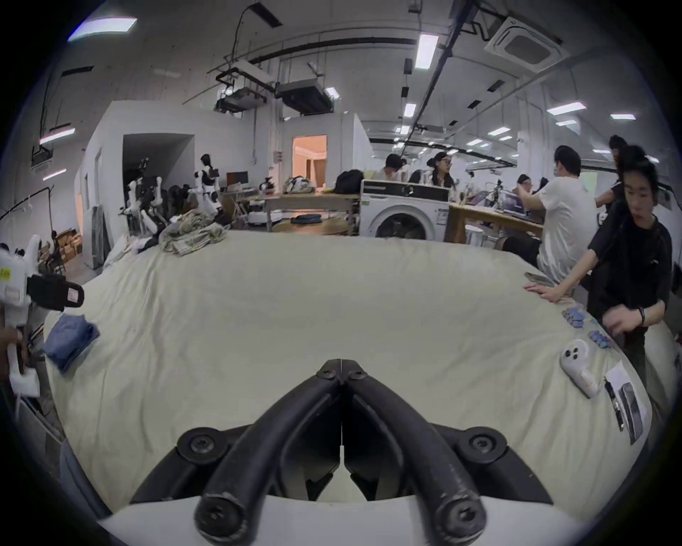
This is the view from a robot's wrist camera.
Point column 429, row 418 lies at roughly 0.19 m from the camera.
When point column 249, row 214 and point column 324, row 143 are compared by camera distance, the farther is point column 324, row 143.
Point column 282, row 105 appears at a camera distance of 4.82 m.
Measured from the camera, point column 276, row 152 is 5.37 m away.
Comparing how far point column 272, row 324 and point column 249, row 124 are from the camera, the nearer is point column 272, row 324.
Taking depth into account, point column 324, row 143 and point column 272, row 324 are 6.67 m apart.
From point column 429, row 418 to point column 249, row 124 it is 7.17 m.
